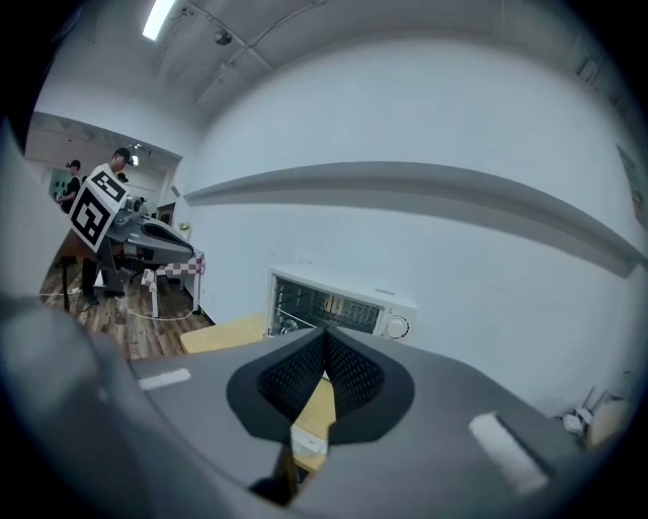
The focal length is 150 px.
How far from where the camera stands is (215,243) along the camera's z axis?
4.761 ft

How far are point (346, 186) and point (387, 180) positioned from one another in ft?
0.704

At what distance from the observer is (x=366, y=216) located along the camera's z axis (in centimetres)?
73.0

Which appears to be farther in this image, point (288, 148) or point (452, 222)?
point (288, 148)

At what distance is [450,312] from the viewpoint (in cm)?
52.8

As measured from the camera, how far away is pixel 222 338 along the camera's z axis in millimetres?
430

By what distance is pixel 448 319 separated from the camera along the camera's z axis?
530 millimetres

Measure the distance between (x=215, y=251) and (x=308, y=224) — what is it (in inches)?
48.17

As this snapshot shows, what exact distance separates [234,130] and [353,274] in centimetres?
177.7

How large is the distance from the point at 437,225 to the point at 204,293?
230.8 centimetres

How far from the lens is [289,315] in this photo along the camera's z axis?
551mm

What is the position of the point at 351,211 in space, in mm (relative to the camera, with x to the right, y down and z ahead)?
(141, -226, 765)

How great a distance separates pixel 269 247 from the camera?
102.8 centimetres

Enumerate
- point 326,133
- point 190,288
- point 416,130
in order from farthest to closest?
point 190,288 > point 326,133 > point 416,130

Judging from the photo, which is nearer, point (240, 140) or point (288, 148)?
point (288, 148)

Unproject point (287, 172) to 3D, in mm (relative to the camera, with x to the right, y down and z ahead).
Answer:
(-224, -494, 839)

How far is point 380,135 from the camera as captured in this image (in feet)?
1.787

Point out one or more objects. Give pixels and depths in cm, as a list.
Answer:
- oven [334, 303]: 51.3 cm
